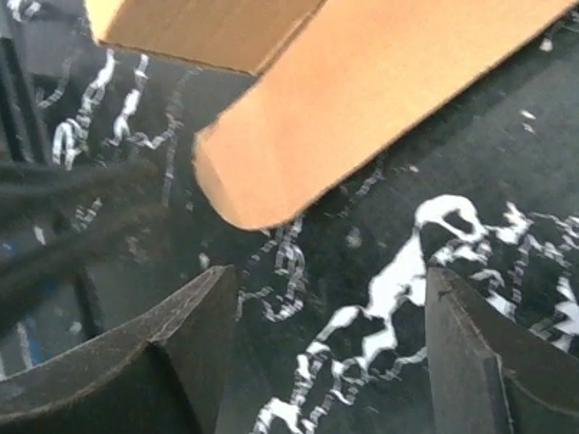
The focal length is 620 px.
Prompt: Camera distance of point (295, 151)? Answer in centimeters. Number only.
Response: 21.4

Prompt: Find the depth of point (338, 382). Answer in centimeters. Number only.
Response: 20.8

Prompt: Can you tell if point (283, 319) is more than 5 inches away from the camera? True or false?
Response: true

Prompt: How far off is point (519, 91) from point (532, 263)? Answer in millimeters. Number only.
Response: 45

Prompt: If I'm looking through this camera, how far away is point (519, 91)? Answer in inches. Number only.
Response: 6.1

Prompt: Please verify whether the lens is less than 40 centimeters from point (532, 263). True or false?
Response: true

